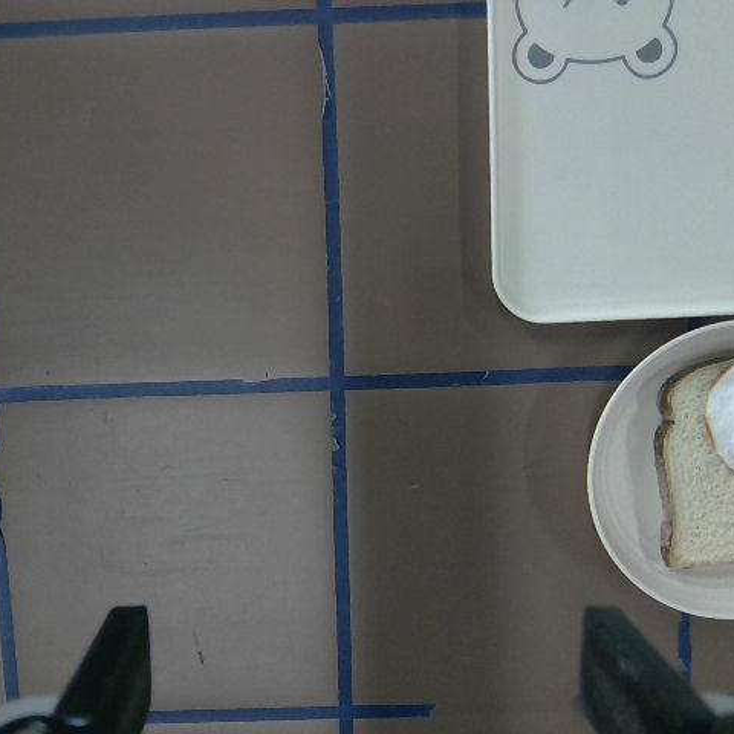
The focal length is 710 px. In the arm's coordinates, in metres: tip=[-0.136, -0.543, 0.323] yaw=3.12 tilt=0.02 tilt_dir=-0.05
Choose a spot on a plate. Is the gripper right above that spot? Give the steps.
Plate: at (623, 480)
Spot straight below the gripper: (333, 403)
Gap right in the picture ≈ 0.196 m
Gap up in the picture ≈ -0.054 m
Picture right, in the arm's axes = (cos(yaw), sin(yaw)) = (cos(3.12), sin(3.12)) = (-1.000, 0.022)
Picture up, in the arm's axes = (-sin(yaw), cos(yaw)) = (-0.022, -1.000)
Move = gap right · picture right + gap up · picture up = 0.196 · (-1.000, 0.022) + (-0.054) · (-0.022, -1.000) = (-0.195, 0.058) m
Goal = tip + move = (-0.136, -0.543) + (-0.195, 0.058) = (-0.331, -0.485) m
Distance to move = √((-0.195)² + 0.058²) = 0.203 m
Lined up (within 0.02 m)? 0.203 ≥ 0.02, so no
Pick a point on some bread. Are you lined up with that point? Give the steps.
Bread: at (724, 519)
Spot straight below the gripper: (333, 403)
Gap right in the picture ≈ 0.258 m
Gap up in the picture ≈ -0.076 m
Picture right, in the arm's axes = (cos(yaw), sin(yaw)) = (cos(3.12), sin(3.12)) = (-1.000, 0.022)
Picture up, in the arm's axes = (-sin(yaw), cos(yaw)) = (-0.022, -1.000)
Move = gap right · picture right + gap up · picture up = 0.258 · (-1.000, 0.022) + (-0.076) · (-0.022, -1.000) = (-0.256, 0.082) m
Goal = tip + move = (-0.136, -0.543) + (-0.256, 0.082) = (-0.392, -0.461) m
Distance to move = √((-0.256)² + 0.082²) = 0.269 m
Lined up (within 0.02 m)? 0.269 ≥ 0.02, so no
